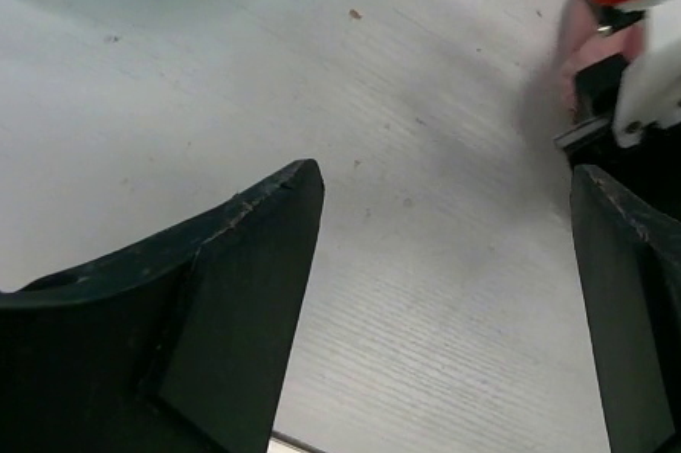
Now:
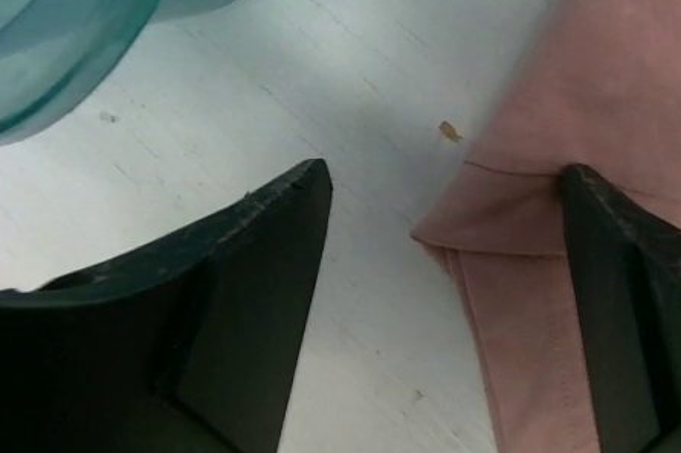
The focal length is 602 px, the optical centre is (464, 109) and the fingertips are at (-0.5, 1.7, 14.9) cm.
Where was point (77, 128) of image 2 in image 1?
[80, 48]
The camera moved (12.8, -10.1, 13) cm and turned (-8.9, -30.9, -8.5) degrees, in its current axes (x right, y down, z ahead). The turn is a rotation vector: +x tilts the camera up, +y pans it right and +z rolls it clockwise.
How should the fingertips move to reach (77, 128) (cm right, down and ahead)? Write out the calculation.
In image 1: (80, 48)
Lens distortion: small
Without the rotation = (80, 48) rotated by (8.9, 30.9, 8.5) degrees = (459, -60)
Shift in x = 459 − 77 = 382 px
Pixels from centre = 459 − 464 = -5 px
Depth = (focal length × move right − pixels from centre × move ahead) ÷ shift = (602 × 12.8 − (-5) × 13) ÷ 382 = (7705.6 − (-65)) ÷ 382 = 7770.6 ÷ 382 = 20.3 cm
Right of the camera ≈ -13.2 cm
Down from the camera ≈ 0.7 cm
Offset = (right, down, depth) − fingertips = (-13.2, 0.7, 20.3) − (-0.5, 1.7, 14.9) = (-12.7, -1.0, 5.4) cm
Would closing now pinch that exact spot? no
